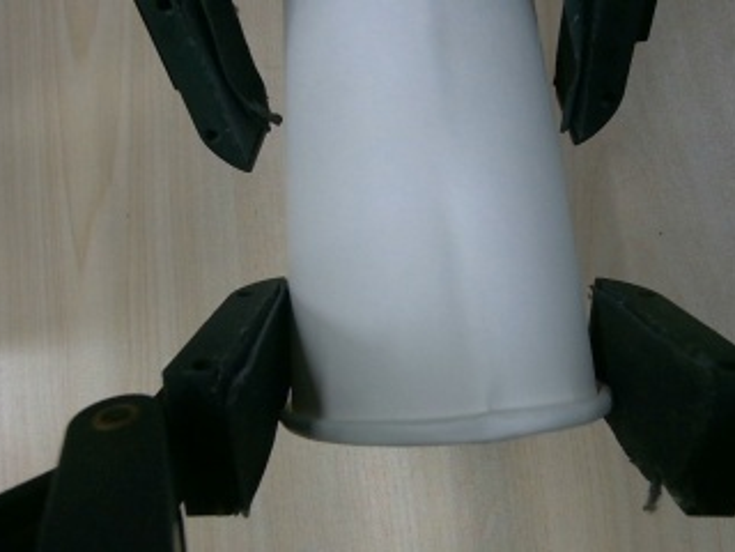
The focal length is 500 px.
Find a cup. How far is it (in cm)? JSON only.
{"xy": [430, 231], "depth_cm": 7.1}
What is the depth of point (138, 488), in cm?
5.3
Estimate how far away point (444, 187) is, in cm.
7.2
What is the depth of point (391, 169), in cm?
7.3
